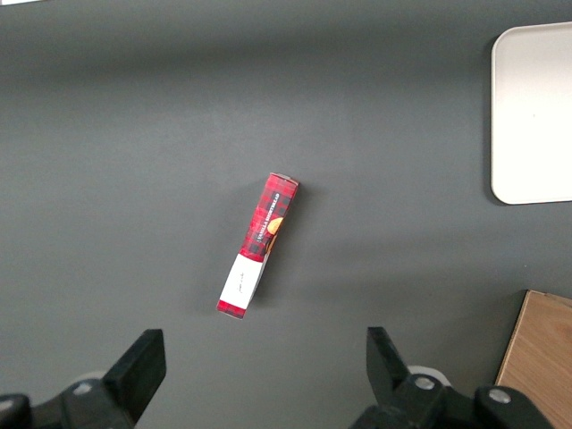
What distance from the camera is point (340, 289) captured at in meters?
0.57

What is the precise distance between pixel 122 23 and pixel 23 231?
374 mm

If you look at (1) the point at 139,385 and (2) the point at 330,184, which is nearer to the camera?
(1) the point at 139,385

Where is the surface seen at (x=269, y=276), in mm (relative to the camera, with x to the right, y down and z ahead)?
(-31, 95, 573)

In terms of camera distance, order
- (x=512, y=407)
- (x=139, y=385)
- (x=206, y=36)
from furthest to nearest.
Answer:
1. (x=206, y=36)
2. (x=139, y=385)
3. (x=512, y=407)

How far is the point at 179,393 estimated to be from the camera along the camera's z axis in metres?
0.60

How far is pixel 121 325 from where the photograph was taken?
1.939ft

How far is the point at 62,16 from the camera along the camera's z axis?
1.738 ft

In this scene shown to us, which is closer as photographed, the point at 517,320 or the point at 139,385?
the point at 139,385

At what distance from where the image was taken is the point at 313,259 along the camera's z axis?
0.57 meters

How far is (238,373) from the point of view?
594 mm

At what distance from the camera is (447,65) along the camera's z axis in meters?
0.52

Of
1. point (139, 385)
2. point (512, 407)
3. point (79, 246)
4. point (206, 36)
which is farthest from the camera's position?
point (79, 246)

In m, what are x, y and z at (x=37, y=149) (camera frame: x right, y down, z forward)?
(-0.405, -0.112, 0.557)

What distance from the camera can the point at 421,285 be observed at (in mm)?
567

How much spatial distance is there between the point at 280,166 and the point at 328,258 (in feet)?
0.55

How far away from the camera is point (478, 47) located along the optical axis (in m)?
0.52

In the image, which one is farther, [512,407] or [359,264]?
[359,264]

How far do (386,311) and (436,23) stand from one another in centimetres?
45.5

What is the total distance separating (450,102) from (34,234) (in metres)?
0.70

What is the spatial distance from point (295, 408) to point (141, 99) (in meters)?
0.58

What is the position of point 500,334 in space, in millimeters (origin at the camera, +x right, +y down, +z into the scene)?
(352, 192, 572)

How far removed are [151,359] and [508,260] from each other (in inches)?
23.37
